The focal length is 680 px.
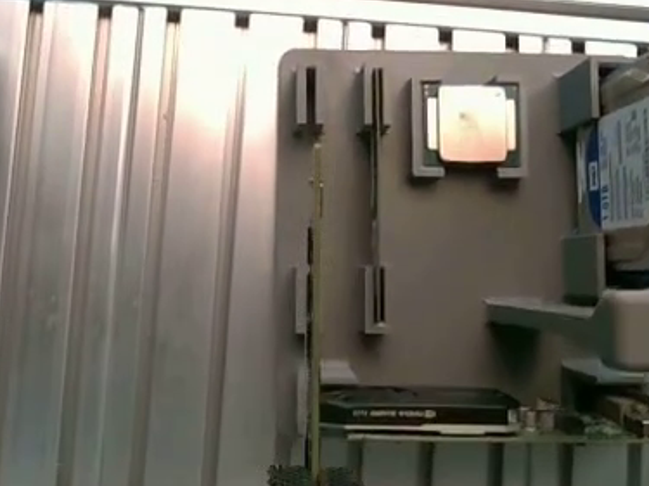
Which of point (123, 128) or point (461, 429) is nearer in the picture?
point (461, 429)

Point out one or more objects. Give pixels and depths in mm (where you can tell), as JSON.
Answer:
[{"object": "graphics card", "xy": [423, 407], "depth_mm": 308}, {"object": "holder", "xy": [457, 286], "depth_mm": 387}, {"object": "ribbed metal table", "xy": [128, 234], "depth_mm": 377}, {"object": "square silver processor", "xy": [475, 125], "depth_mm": 378}, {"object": "ram", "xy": [314, 286]}]

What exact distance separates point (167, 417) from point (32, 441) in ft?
0.24

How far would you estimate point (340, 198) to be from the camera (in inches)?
15.07

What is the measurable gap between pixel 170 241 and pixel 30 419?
0.406 feet

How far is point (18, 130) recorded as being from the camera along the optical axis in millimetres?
374

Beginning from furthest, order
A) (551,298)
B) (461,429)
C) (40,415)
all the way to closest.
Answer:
(551,298) > (40,415) > (461,429)

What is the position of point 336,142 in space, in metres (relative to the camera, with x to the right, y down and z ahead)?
(0.007, -0.057, 0.385)

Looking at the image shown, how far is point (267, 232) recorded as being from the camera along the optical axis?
0.38m

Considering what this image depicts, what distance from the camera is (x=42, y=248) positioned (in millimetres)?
372

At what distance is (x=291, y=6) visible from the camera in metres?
0.40

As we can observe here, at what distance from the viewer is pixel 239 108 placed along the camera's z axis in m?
0.39

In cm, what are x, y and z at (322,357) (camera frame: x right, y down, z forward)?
(-0.1, 6.2, 37.5)

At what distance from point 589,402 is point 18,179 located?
33.4cm

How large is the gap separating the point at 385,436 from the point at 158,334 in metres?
0.14

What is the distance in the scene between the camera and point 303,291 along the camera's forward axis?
0.36 meters

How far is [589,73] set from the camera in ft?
1.19

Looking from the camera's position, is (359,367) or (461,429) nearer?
(461,429)
